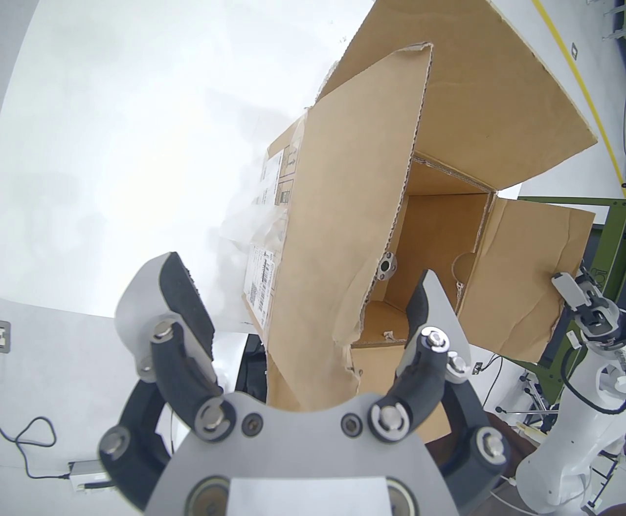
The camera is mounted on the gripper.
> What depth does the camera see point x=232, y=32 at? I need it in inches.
11.8 inches
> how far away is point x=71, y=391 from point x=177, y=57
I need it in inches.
20.4 inches
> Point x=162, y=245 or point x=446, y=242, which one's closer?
point x=162, y=245
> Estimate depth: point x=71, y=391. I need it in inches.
13.4 inches
